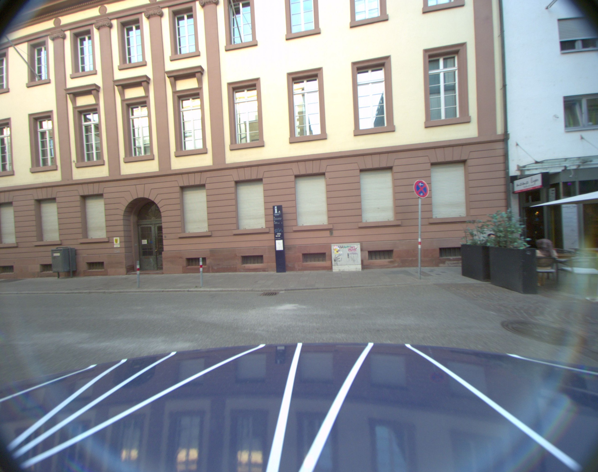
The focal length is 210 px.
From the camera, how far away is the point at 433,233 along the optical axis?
26.7ft

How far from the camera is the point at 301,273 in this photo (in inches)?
349

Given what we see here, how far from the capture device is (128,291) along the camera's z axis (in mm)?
7724

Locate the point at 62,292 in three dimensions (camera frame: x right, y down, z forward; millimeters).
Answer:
(-9152, 2091, 8087)

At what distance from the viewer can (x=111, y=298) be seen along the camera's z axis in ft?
23.4

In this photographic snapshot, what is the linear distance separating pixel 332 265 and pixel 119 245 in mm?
10200

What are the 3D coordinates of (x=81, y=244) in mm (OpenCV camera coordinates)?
(-10793, 299, 10368)

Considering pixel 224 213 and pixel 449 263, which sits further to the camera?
pixel 224 213

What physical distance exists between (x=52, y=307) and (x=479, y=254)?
12.4 m

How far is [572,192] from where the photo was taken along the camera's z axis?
7622mm

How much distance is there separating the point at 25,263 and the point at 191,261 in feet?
30.4

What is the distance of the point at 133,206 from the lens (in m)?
10.3

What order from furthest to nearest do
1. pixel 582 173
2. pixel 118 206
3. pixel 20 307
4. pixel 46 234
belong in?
1. pixel 46 234
2. pixel 118 206
3. pixel 582 173
4. pixel 20 307

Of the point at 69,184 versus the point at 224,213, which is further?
the point at 69,184

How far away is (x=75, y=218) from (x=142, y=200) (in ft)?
12.3

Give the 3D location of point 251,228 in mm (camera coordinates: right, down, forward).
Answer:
(-2188, -435, 9402)

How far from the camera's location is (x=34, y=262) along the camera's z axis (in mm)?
10790

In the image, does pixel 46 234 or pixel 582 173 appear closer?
pixel 582 173

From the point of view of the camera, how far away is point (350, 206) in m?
8.54

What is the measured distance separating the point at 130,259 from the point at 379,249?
464 inches

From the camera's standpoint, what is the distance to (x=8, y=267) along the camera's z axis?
36.2 ft

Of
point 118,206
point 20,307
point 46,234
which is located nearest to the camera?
point 20,307

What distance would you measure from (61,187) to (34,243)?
3345 mm
